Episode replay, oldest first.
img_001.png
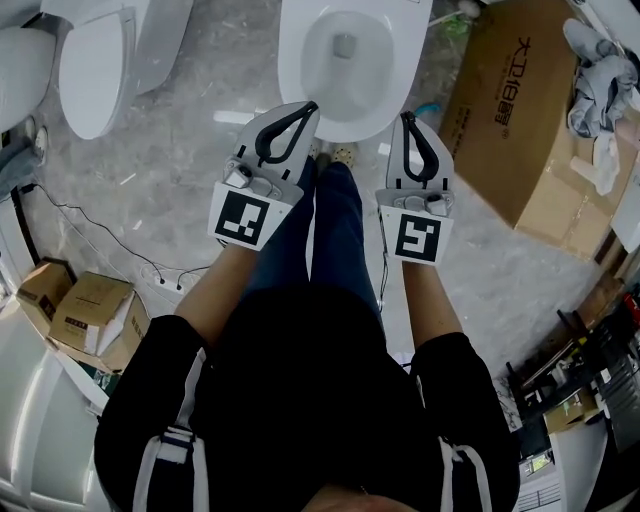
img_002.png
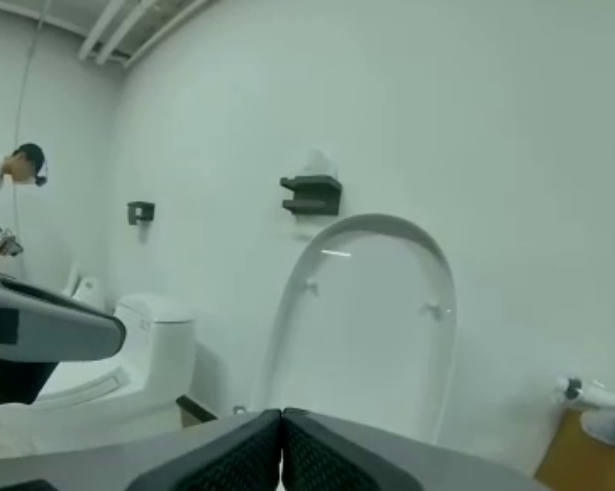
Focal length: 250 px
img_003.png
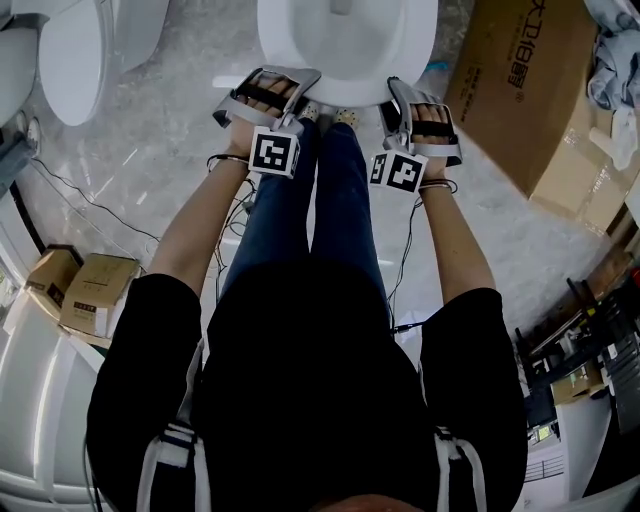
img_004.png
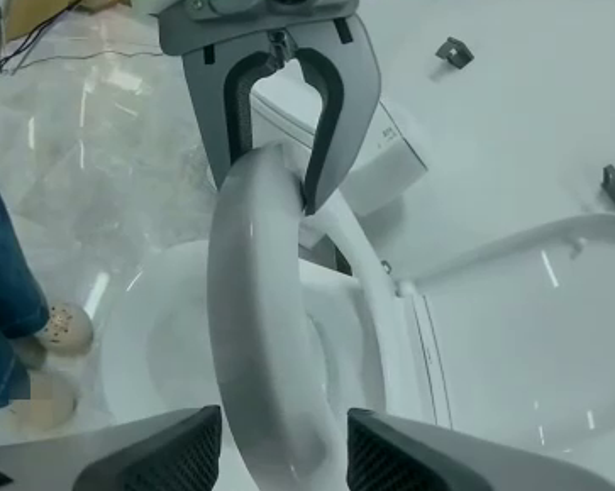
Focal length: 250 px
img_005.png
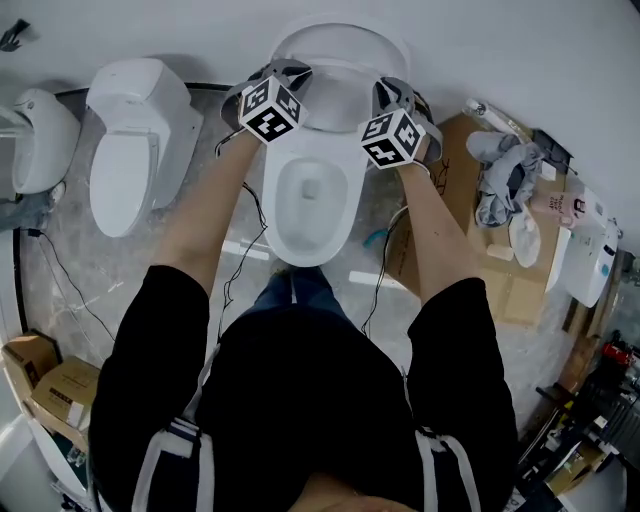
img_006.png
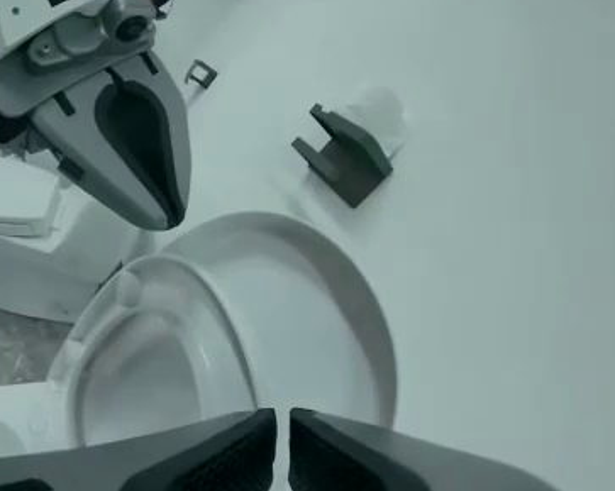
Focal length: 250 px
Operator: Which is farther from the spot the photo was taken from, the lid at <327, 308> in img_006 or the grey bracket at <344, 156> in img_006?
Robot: The grey bracket.
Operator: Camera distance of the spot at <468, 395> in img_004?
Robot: 37.4 cm.
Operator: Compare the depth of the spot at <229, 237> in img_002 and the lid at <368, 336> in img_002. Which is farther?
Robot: The spot at <229, 237> in img_002.
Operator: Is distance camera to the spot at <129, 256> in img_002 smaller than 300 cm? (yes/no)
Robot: Yes.
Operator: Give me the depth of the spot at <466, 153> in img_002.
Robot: 62.2 cm.
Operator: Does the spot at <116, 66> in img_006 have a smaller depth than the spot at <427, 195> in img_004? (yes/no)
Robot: Yes.
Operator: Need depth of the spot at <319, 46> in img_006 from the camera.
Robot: 71.0 cm.
